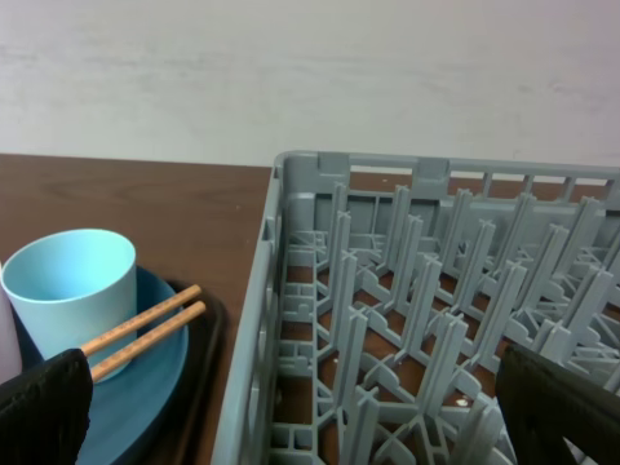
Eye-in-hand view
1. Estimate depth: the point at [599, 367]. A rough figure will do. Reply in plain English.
Looking through the camera, the point at [599, 367] is about 30 centimetres away.
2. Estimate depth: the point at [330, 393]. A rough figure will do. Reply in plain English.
Looking through the camera, the point at [330, 393] is about 27 centimetres away.
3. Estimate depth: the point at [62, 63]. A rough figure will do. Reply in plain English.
Looking through the camera, the point at [62, 63] is about 53 centimetres away.
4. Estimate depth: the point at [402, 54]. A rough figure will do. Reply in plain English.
Looking through the camera, the point at [402, 54] is about 52 centimetres away.
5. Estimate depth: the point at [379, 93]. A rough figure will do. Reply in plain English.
Looking through the camera, the point at [379, 93] is about 55 centimetres away.
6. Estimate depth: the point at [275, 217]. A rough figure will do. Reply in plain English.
Looking through the camera, the point at [275, 217] is about 29 centimetres away.
